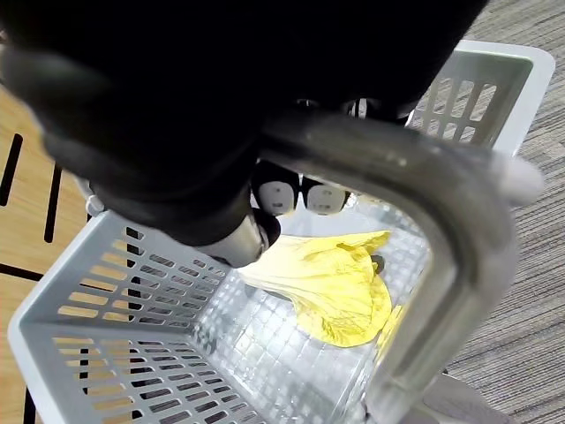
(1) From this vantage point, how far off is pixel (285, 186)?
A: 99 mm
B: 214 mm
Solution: A
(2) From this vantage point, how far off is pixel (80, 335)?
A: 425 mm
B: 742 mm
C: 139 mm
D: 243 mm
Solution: D
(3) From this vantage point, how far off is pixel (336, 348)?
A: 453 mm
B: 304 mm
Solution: B
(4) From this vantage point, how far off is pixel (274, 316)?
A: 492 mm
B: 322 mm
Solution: B
